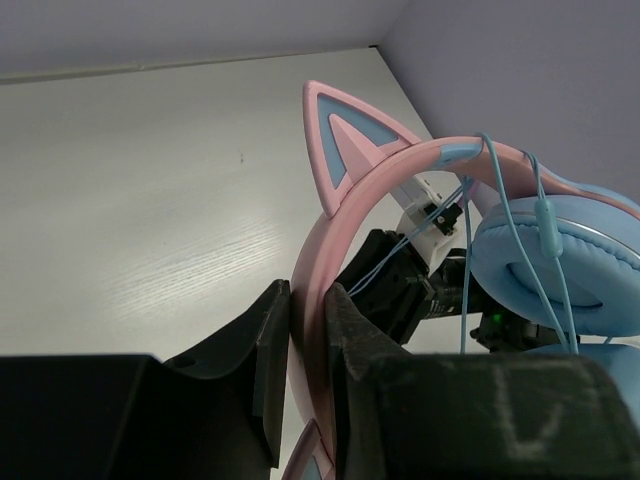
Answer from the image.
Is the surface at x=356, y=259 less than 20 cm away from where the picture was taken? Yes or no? No.
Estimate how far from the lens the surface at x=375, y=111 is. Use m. Roughly 0.154 m.
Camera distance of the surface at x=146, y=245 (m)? Roughly 0.516 m.
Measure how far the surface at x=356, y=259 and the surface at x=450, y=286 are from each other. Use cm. Roughly 8.8 cm.
